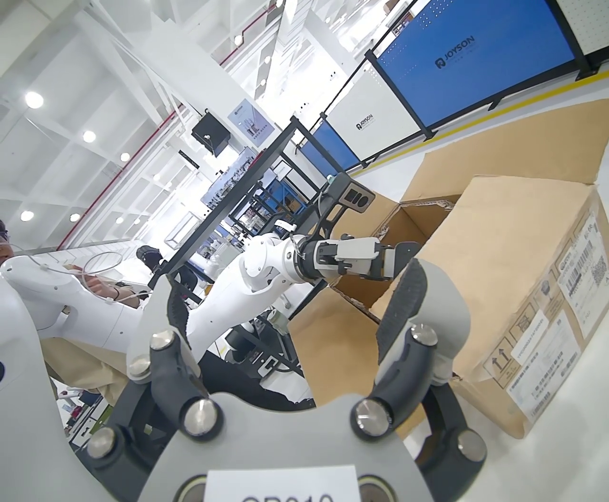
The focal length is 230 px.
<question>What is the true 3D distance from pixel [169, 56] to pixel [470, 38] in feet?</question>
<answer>12.9 ft</answer>
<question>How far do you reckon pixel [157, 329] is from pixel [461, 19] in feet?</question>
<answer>9.2 ft</answer>
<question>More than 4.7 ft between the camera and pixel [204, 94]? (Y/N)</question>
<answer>Y</answer>
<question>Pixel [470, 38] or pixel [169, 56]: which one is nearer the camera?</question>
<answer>pixel [470, 38]</answer>
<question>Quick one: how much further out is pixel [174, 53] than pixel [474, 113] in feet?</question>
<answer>3.4 ft</answer>
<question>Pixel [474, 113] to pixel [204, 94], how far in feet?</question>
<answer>11.9 ft</answer>
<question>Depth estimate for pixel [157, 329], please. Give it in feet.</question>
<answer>0.3 ft</answer>
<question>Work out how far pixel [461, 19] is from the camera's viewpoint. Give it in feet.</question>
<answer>5.3 ft</answer>
